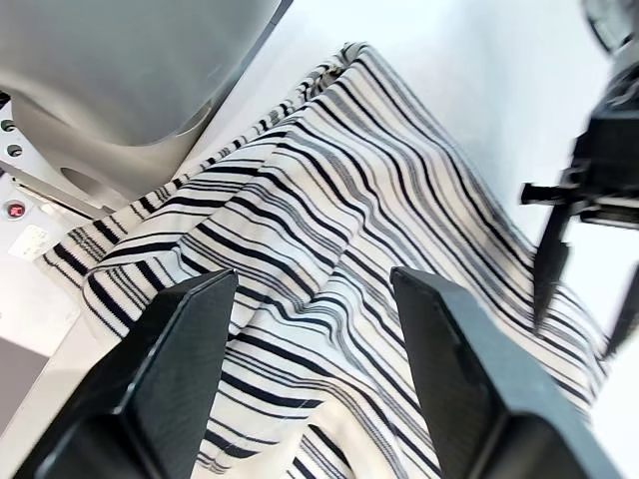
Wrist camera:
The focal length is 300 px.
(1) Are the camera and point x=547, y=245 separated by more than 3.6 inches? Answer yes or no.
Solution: Yes
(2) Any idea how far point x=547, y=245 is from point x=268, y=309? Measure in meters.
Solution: Best guess: 0.182 meters.
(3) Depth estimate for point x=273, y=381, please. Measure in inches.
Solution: The depth is 5.5 inches.
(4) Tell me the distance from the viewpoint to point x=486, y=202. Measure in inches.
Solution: It's about 9.2 inches away.
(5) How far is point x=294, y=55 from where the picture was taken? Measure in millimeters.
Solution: Maybe 200 millimeters.
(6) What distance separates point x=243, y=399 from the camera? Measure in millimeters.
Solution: About 134 millimeters from the camera.
